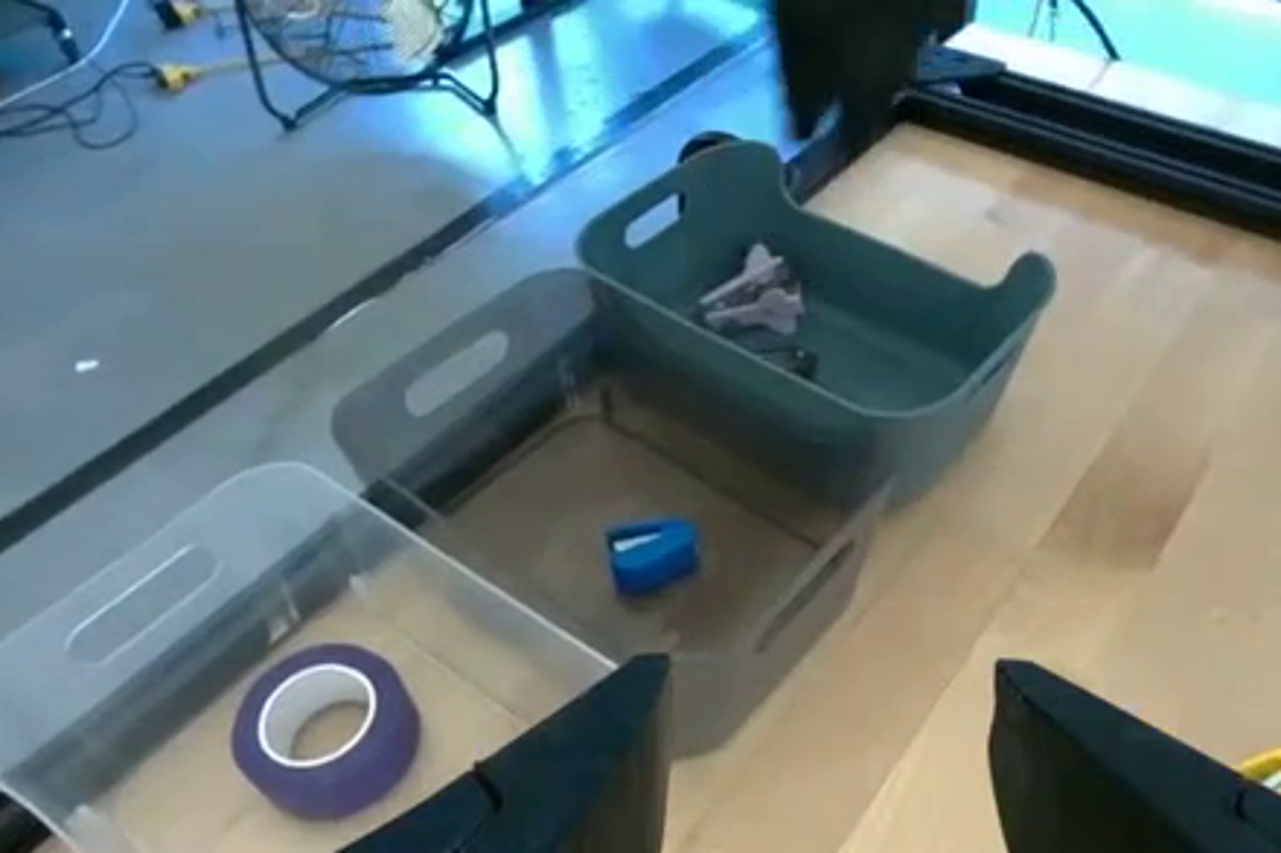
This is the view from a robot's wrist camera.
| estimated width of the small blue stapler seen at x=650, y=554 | 4 centimetres |
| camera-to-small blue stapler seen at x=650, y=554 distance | 40 centimetres |
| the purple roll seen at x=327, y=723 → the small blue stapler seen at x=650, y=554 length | 14 centimetres |
